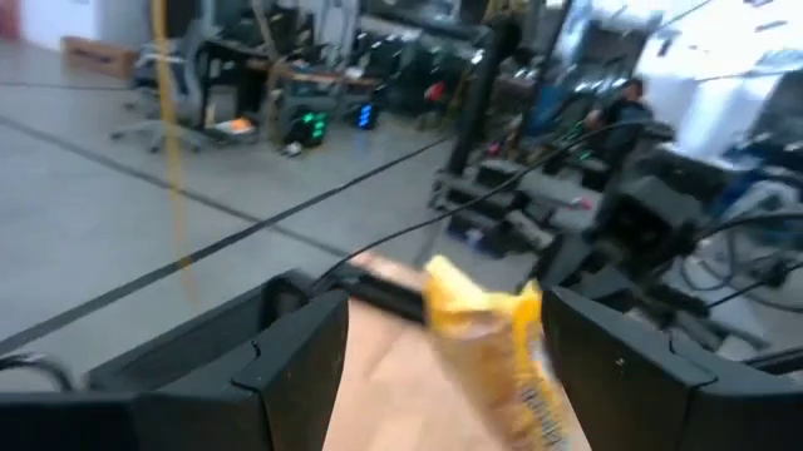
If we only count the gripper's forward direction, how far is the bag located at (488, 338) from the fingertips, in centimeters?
11.1 cm.
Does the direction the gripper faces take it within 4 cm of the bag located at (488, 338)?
No.
